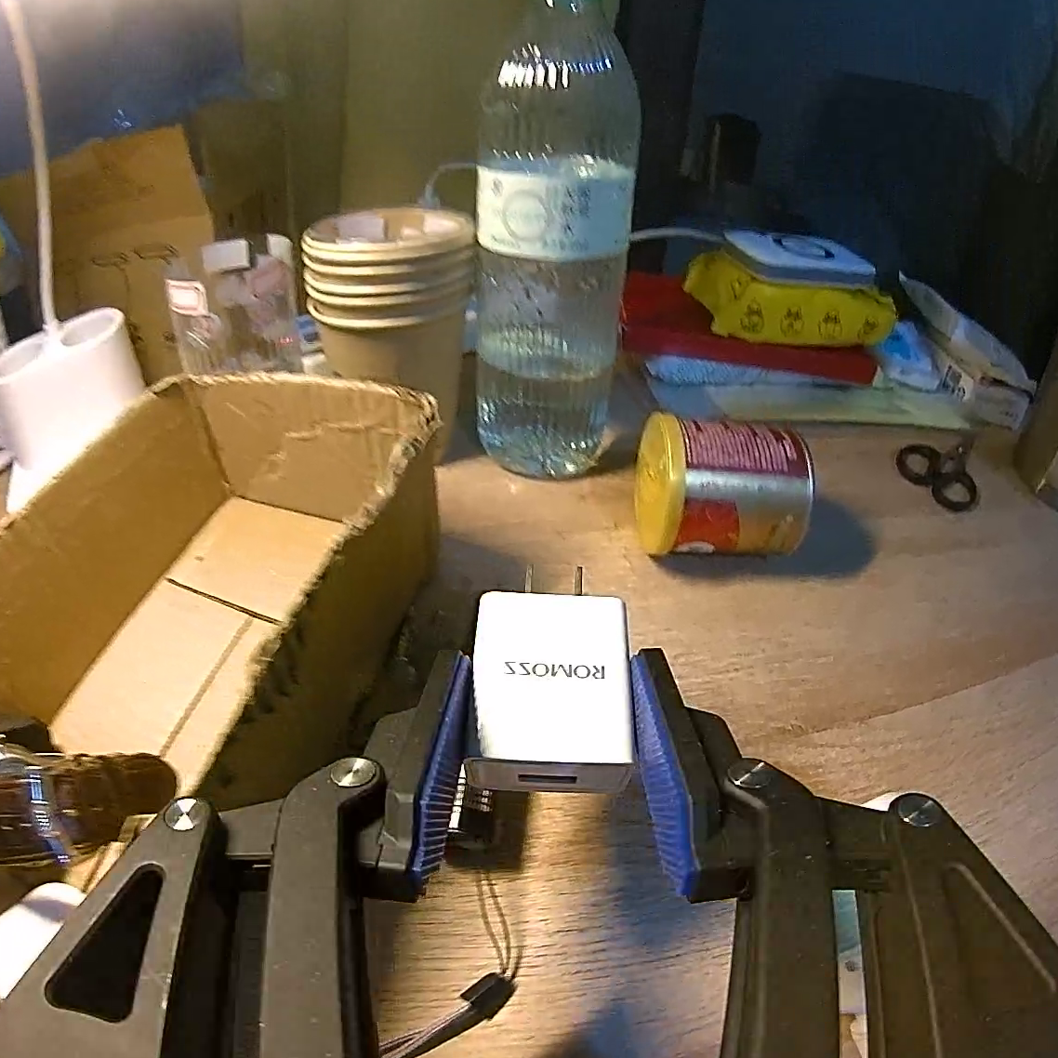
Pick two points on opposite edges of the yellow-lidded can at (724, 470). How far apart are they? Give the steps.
Real span ≈ 5.1 cm
Endpoints: (724, 421), (724, 552)
Span in pixels = 552 - 421 = 131 px
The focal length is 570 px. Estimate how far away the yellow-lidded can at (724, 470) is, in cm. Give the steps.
Depth = focal length * real span / span in pixels = 570 * 5.1 / 131 = 22.2 cm
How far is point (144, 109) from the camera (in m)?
0.233
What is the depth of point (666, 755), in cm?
8.2
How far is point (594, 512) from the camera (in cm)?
25.5
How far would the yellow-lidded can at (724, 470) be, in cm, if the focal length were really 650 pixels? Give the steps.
Depth = focal length * real span / span in pixels = 650 * 5.1 / 131 = 25.3 cm
